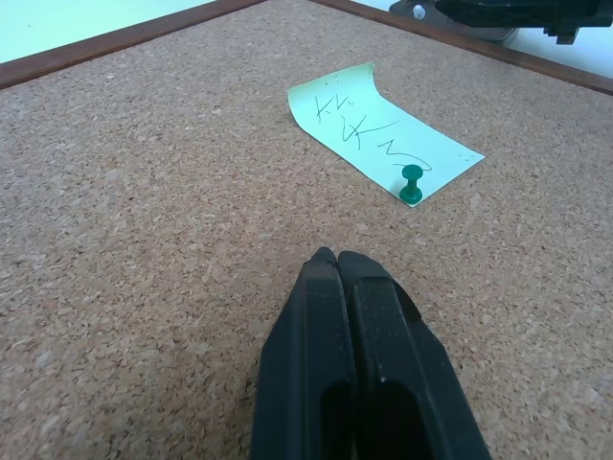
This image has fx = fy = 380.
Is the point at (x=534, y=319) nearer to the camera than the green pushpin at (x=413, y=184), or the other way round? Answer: point at (x=534, y=319)
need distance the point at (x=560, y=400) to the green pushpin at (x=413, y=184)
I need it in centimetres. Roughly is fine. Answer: 7
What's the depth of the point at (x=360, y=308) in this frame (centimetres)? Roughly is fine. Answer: 7
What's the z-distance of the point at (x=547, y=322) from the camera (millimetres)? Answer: 106
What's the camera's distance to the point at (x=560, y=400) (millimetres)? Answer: 91
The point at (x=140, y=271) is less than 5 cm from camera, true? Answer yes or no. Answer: No
